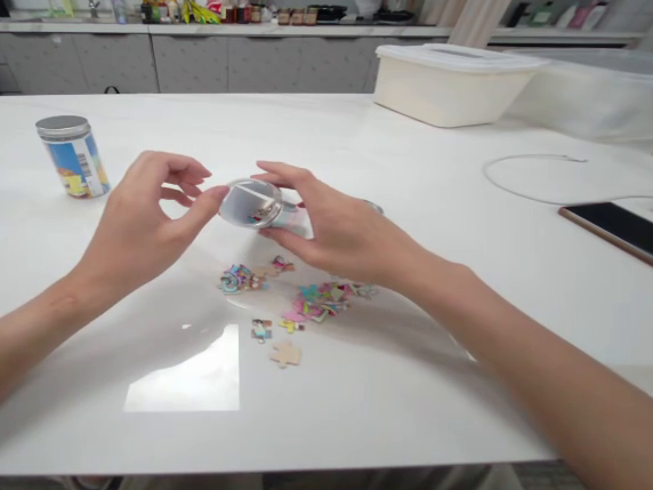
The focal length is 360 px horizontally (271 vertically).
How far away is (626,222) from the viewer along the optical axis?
0.491m

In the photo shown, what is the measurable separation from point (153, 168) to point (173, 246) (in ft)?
0.221

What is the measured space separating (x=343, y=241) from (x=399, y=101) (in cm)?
64.4

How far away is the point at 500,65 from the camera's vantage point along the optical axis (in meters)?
0.614

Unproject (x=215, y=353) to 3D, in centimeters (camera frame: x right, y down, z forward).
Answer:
(-8.2, 10.2, 27.0)

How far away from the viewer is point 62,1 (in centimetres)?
147.6

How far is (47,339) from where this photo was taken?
18.8 cm

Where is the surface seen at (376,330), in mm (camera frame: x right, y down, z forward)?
(33, 83, 313)

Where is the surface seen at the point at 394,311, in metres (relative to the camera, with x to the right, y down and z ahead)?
(0.050, 0.068, 0.330)

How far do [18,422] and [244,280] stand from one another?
0.190m

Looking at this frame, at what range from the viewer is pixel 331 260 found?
26.2cm

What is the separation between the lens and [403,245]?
0.870ft

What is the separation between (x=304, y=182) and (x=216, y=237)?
0.534 ft

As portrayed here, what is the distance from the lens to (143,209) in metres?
0.198

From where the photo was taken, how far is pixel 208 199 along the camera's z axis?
0.754 ft

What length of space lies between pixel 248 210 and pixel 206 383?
0.176 m

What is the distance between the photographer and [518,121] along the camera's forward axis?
0.791 metres
